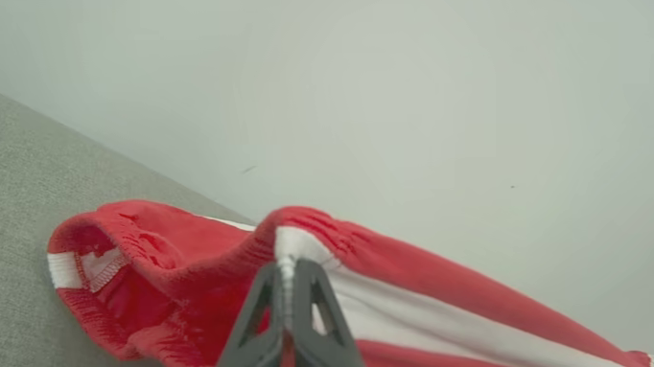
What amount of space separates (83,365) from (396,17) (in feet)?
1.78

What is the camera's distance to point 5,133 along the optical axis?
0.31 metres

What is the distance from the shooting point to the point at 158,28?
21.15 inches

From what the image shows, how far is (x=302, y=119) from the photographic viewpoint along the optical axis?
63.6 cm

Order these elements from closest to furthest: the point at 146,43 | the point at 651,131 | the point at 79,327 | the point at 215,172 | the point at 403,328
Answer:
1. the point at 403,328
2. the point at 79,327
3. the point at 146,43
4. the point at 215,172
5. the point at 651,131

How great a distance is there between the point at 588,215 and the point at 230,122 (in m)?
0.66

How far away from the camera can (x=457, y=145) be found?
28.54 inches

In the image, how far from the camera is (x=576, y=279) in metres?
0.94

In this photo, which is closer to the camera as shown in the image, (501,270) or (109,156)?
(109,156)

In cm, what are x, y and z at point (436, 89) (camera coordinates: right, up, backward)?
(14.6, 12.4, -67.5)

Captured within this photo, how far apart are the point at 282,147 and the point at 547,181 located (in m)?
0.45

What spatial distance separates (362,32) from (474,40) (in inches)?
6.11

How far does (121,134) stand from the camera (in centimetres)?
56.6

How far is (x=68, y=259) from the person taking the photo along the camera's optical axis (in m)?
0.23

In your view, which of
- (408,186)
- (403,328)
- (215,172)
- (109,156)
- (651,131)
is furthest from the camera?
(651,131)

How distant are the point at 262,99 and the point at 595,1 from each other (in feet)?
1.49

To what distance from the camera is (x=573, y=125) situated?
767mm

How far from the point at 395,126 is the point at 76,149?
1.422 feet

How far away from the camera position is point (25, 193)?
10.58 inches

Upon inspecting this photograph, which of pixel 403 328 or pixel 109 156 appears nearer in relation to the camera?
pixel 403 328

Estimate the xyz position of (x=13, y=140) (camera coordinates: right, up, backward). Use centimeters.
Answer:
(-21.8, 3.2, -31.3)

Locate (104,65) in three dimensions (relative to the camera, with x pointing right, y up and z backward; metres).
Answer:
(-0.252, 0.134, -0.532)

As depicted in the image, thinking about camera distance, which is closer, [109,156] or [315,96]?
[109,156]
